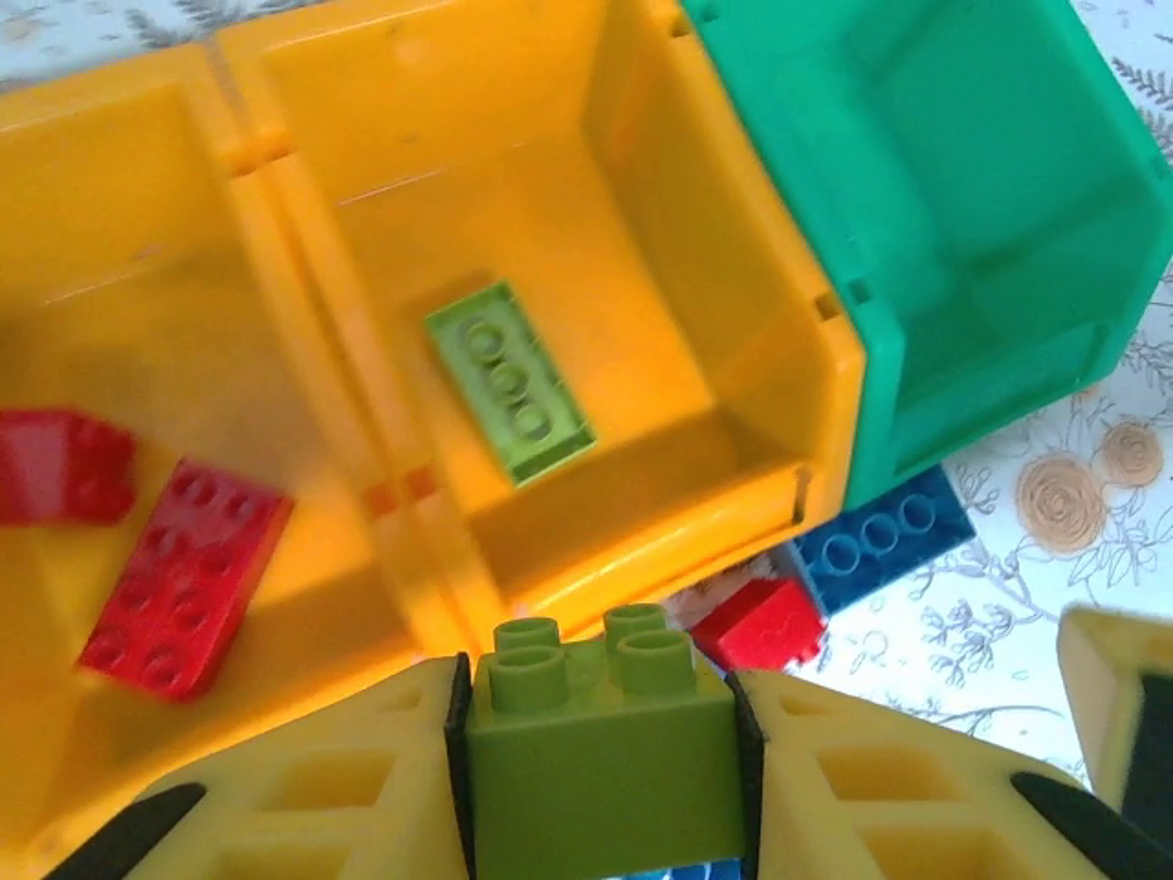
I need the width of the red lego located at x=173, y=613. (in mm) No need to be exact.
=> 35 mm
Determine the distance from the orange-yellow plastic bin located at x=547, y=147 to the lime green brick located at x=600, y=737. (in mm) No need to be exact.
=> 235 mm
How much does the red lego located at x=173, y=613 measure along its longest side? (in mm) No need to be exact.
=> 62 mm
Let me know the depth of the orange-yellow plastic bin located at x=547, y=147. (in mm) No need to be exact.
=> 265 mm
